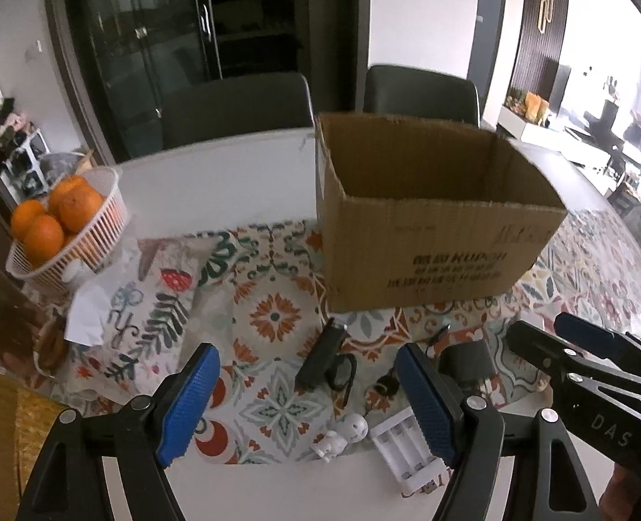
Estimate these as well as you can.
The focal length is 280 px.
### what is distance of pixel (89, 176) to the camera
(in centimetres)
38.5 centimeters.

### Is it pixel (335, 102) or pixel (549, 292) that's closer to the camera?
Pixel (549, 292).

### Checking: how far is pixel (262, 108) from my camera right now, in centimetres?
56.2 centimeters.

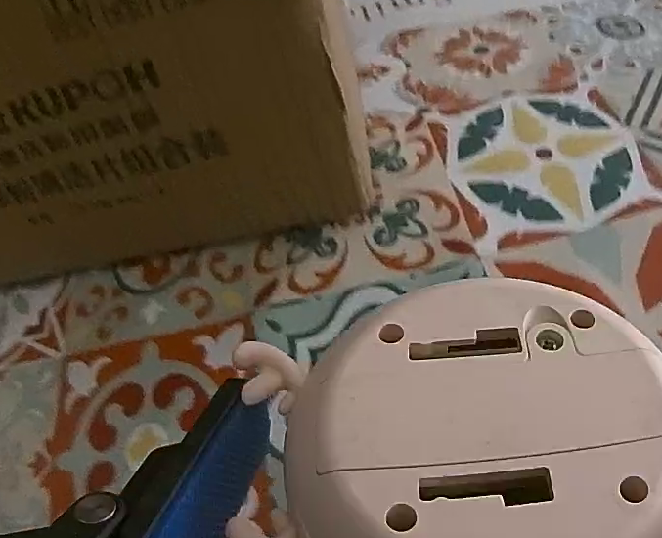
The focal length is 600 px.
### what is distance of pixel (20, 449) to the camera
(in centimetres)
22.1 centimeters.

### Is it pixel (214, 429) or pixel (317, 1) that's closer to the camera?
Pixel (214, 429).

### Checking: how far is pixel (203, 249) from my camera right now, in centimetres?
26.5 centimeters.

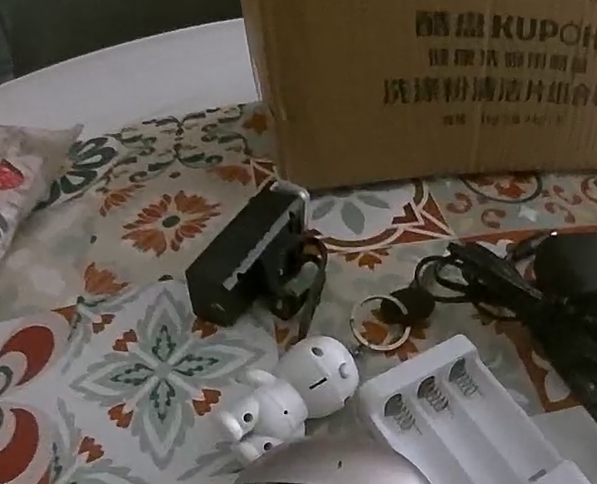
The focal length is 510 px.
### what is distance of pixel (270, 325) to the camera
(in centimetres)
20.5 centimeters.

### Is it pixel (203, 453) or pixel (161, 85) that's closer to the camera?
Pixel (203, 453).

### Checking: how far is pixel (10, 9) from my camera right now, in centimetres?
61.3 centimeters.

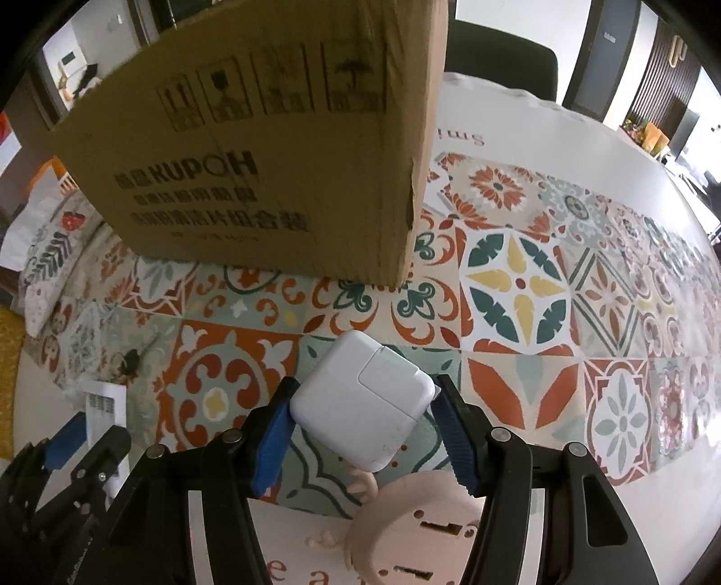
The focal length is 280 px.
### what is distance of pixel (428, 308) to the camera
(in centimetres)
16.1 centimeters.

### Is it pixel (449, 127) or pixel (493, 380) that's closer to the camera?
Pixel (493, 380).

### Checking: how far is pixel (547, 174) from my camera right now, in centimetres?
21.8 centimeters.

